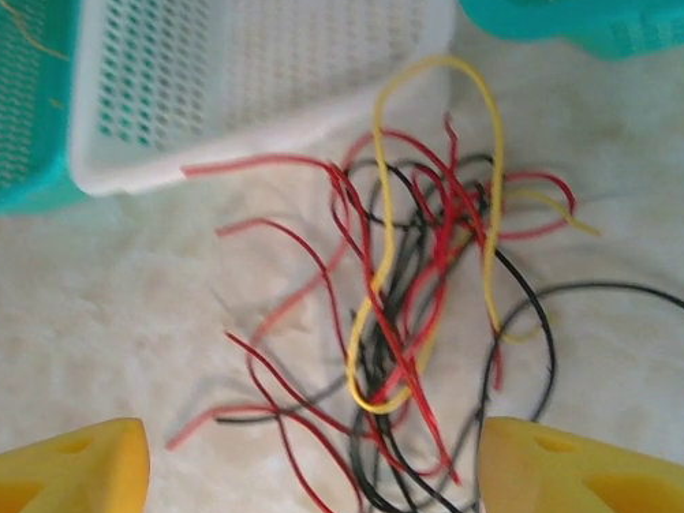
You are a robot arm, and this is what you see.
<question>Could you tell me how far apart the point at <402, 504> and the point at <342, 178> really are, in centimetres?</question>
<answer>Around 19.4 cm.</answer>
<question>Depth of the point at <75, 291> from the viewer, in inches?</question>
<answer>About 19.5 in.</answer>
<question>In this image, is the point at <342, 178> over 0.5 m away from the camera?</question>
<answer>Nope.</answer>
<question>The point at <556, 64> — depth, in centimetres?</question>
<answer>Around 29.4 cm.</answer>
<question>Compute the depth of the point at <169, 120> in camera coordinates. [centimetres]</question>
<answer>Maybe 39.2 cm.</answer>
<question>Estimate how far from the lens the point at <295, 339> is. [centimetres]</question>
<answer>It's 35.4 cm away.</answer>
